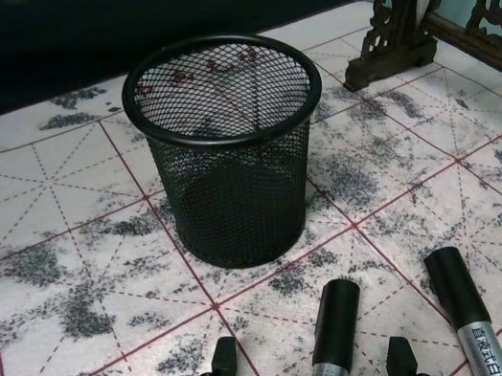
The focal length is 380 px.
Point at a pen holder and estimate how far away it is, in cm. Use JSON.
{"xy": [222, 152], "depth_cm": 15.2}
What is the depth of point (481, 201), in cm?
25.7
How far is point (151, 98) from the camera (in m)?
0.189
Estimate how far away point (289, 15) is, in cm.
42.7
